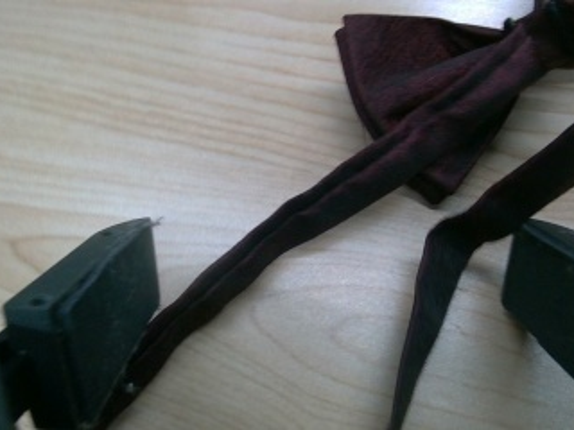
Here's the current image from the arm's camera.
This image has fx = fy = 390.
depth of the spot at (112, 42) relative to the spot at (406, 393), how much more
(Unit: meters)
0.061
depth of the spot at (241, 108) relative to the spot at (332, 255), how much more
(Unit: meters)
0.022
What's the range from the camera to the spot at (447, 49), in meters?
0.103
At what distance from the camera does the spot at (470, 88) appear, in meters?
0.093
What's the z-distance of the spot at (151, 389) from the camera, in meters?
0.097
